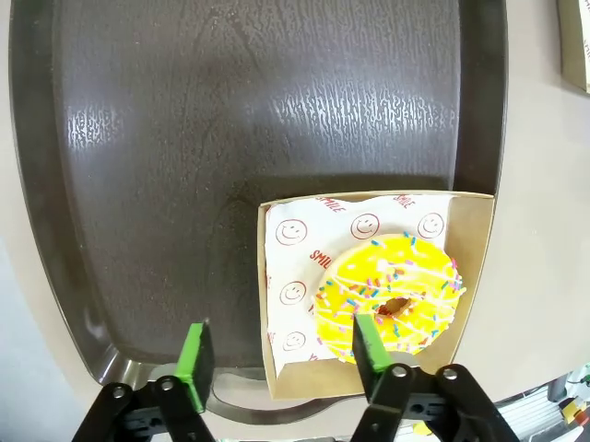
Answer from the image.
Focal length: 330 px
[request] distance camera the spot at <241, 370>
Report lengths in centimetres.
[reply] Depth: 25cm.
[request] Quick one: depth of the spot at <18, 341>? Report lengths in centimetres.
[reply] 24cm from the camera.
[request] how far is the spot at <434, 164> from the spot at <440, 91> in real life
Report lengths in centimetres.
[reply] 5cm or so.
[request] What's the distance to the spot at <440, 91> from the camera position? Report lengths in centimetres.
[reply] About 18cm.
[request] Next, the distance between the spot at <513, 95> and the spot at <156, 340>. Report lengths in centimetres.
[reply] Roughly 32cm.
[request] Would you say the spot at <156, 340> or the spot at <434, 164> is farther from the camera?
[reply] The spot at <156, 340> is further away.
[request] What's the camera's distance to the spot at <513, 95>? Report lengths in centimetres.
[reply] It's roughly 18cm from the lens.
